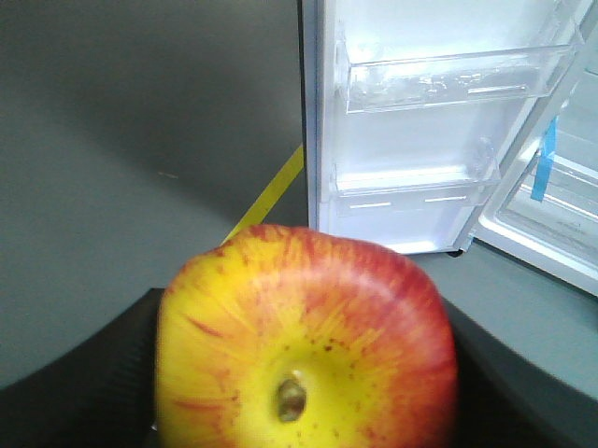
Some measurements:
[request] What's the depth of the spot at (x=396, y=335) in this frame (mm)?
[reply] 80 mm
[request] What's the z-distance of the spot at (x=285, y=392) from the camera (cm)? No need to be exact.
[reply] 8 cm
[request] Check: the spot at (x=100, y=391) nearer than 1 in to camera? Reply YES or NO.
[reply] NO
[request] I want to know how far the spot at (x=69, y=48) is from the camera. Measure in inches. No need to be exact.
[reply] 70 in
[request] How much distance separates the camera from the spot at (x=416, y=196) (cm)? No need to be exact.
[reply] 83 cm
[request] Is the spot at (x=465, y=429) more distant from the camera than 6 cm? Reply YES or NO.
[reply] YES
